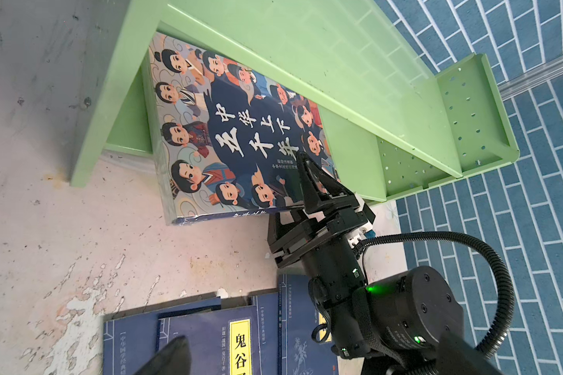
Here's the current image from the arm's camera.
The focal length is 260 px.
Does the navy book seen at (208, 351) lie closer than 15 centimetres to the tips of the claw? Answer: no
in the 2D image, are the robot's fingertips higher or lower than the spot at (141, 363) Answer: higher
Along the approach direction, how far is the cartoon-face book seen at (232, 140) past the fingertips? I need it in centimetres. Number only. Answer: 19.8
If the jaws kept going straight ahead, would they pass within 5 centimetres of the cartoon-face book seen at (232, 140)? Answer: no
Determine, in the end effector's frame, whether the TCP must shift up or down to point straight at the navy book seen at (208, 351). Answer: down
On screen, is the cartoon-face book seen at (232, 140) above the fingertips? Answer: yes
